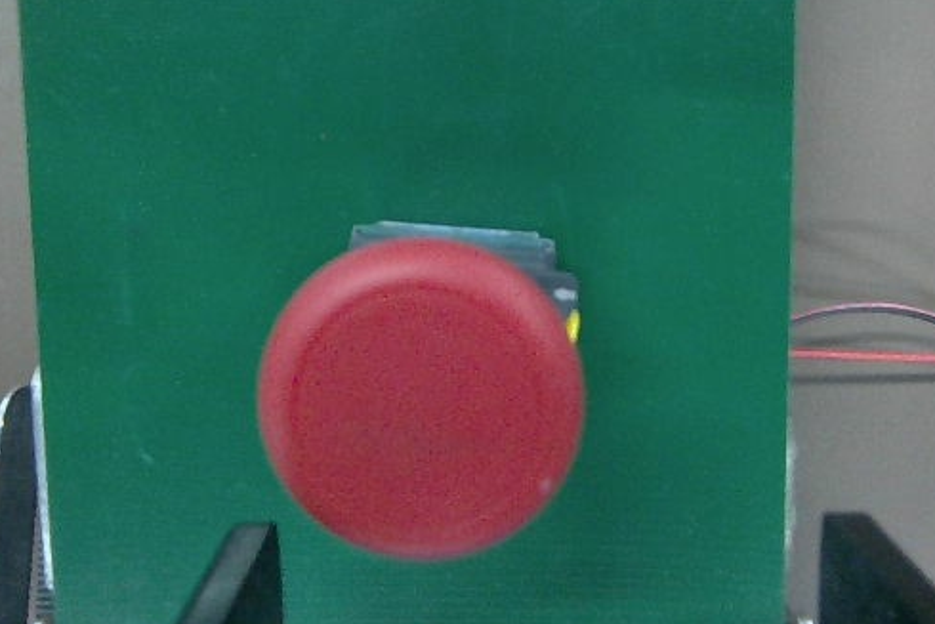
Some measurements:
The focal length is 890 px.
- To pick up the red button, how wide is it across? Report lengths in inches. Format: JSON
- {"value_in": 2}
